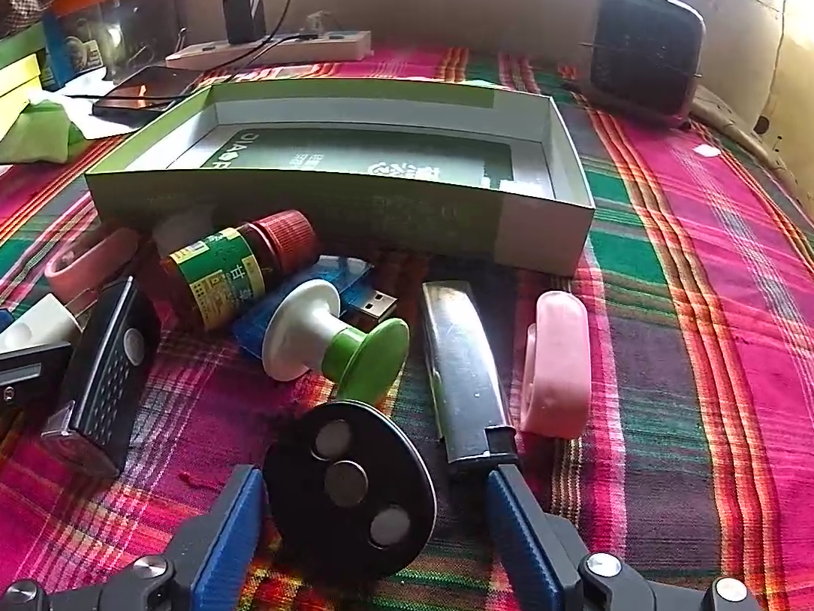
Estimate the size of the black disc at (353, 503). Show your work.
Real span ≈ 4.5 cm
Edge pixels: (314, 408), (384, 576)
Span in pixels = √((384 − 314)² + (576 − 408)²) = 182 px
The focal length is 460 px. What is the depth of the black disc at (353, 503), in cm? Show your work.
Depth = focal length × real span ÷ span in pixels = 460 × 4.5 ÷ 182 = 11.4 cm
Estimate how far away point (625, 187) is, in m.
0.242
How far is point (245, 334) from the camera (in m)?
0.148
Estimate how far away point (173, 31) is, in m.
0.575
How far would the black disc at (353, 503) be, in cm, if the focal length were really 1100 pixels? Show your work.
Depth = focal length × real span ÷ span in pixels = 1100 × 4.5 ÷ 182 = 27.2 cm
